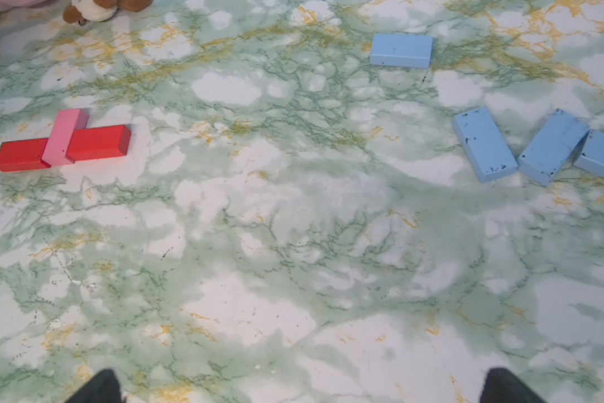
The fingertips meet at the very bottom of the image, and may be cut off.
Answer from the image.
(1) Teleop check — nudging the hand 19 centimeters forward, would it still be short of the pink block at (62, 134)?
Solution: Yes.
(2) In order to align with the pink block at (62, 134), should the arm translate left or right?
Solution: left
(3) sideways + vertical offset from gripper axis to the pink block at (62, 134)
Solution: 25.5 centimeters to the left; 5.6 centimeters down.
